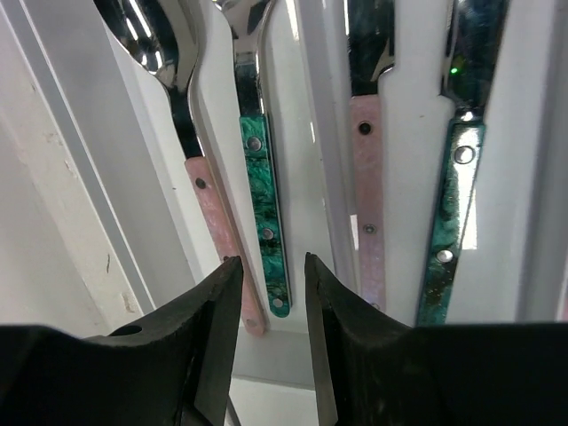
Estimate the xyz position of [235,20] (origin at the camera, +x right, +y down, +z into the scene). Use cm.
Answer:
(-1.9, -7.5, 13.5)

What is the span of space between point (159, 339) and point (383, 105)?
0.12m

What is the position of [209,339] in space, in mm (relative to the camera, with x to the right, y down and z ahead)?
(-18, 29, 82)

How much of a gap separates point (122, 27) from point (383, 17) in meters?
0.10

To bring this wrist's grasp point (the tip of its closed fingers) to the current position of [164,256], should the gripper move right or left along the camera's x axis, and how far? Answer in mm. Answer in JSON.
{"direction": "left", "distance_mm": 64}

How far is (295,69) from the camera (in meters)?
0.14

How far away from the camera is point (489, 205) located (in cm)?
14.4

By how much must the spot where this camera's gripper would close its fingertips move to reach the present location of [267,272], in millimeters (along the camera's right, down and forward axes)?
(-5, 11, 40)

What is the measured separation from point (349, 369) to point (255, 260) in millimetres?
152

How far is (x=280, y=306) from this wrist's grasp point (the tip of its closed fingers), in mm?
59

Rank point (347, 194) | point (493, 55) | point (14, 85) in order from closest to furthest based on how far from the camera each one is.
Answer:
point (493, 55)
point (347, 194)
point (14, 85)

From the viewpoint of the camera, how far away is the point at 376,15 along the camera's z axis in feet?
0.41

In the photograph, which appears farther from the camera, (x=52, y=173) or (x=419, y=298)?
(x=52, y=173)

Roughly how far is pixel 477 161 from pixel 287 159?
0.258 ft

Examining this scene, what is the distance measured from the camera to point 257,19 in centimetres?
13.2

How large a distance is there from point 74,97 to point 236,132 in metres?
0.07

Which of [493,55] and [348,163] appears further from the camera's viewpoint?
[348,163]

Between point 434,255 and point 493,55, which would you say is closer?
point 493,55

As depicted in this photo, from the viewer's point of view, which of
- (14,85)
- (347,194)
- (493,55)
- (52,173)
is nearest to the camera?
(493,55)

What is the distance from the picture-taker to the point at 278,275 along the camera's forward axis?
188 mm

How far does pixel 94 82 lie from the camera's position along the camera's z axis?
0.16 m

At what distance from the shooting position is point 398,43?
0.419ft

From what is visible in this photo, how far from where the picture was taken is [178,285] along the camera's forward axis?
211 millimetres

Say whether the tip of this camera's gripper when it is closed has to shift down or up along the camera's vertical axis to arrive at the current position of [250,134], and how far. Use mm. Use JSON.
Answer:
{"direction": "up", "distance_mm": 55}

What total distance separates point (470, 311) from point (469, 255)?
0.03 metres

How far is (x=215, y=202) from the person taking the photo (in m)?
0.18

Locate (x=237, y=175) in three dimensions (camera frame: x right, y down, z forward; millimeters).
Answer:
(-24, -20, 176)
